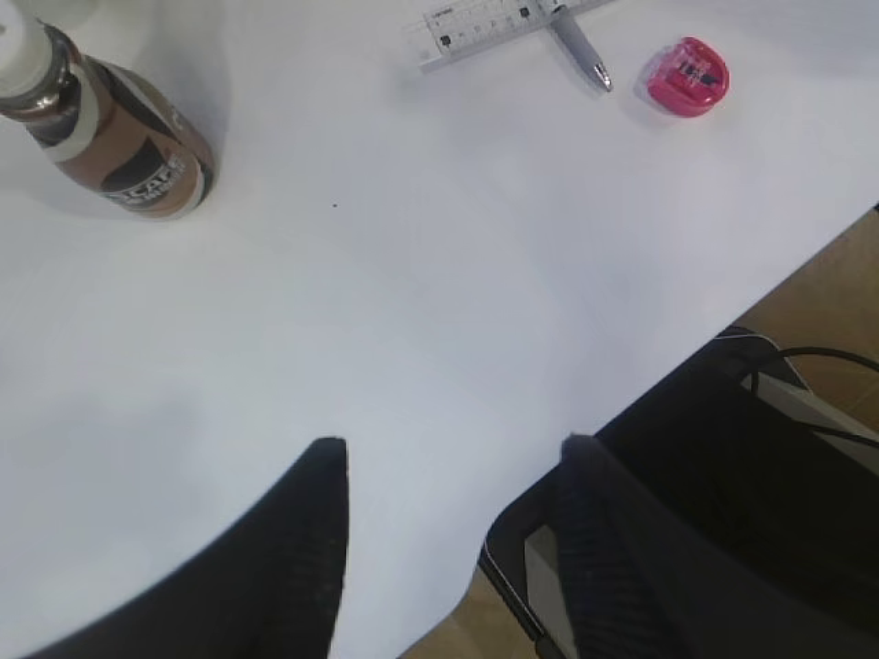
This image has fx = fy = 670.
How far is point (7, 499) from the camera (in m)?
0.37
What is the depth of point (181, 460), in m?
0.38
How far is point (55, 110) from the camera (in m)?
0.26
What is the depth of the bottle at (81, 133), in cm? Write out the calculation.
Actual size ≈ 5.0 cm
Edge pixels: (60, 169), (120, 69)
Size in pixels = sqrt((120 - 60)^2 + (169 - 69)^2) = 117 px
Distance = focal length * actual size / size in pixels = 670 * 5.0 / 117 = 28.6 cm
